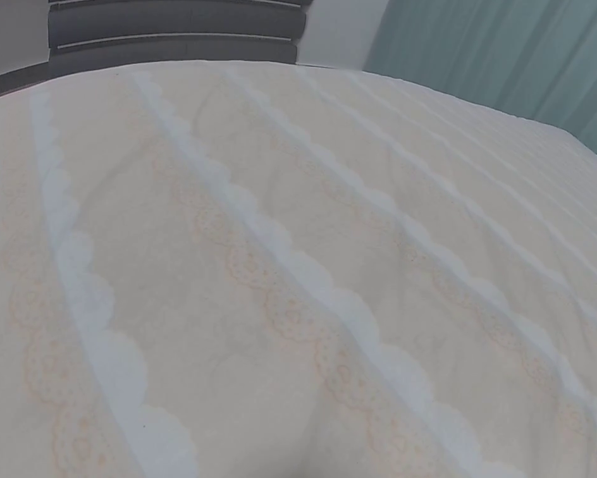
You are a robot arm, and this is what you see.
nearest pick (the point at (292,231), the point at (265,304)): point at (265,304)
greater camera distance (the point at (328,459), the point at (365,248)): point at (365,248)
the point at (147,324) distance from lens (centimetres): 11
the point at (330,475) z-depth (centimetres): 8
